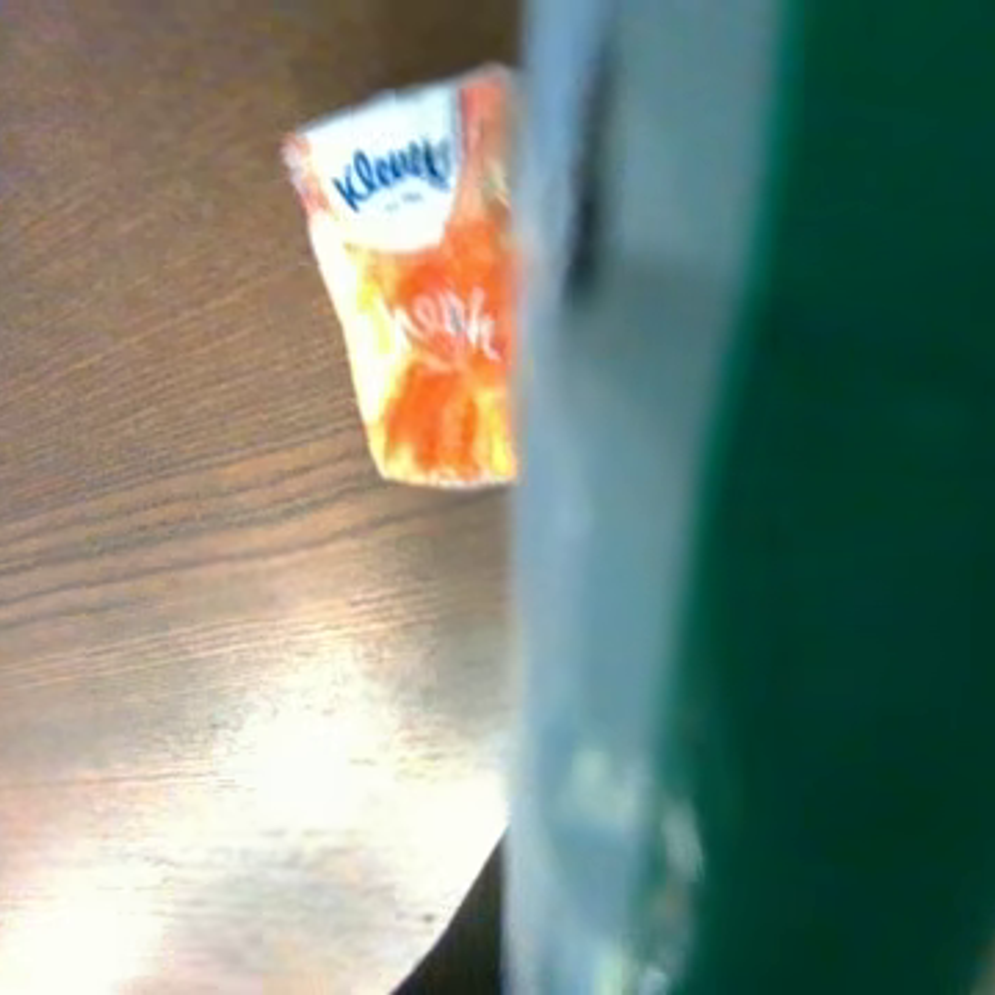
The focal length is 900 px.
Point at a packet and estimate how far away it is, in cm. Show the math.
Pixel: (399, 161)
Edges: (397, 92), (409, 482)
Span in the image = √((409 − 397)² + (482 − 92)²) = 390 px
Physical span ≈ 7.8 cm
Depth = focal length × physical span ÷ span in the image = 900 × 7.8 ÷ 390 = 18.0 cm
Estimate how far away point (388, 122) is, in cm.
16.3
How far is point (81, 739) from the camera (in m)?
0.33
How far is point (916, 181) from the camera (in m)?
0.15
